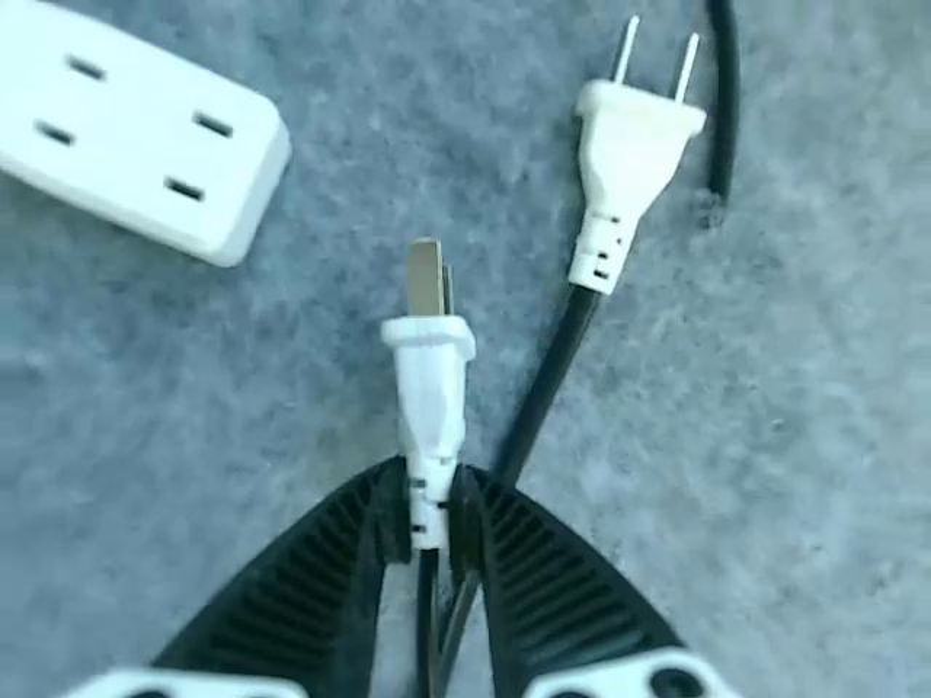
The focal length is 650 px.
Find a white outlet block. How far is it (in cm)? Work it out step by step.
Location: (138, 138)
Edges: (86, 210), (159, 48)
Size in pixels = √((159 − 86)² + (210 − 48)²) = 178 px
Actual size ≈ 3.0 cm
Depth = focal length × actual size ÷ size in pixels = 650 × 3.0 ÷ 178 = 11.0 cm
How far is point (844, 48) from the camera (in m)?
0.142
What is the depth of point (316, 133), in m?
0.130
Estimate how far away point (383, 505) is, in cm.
11.0
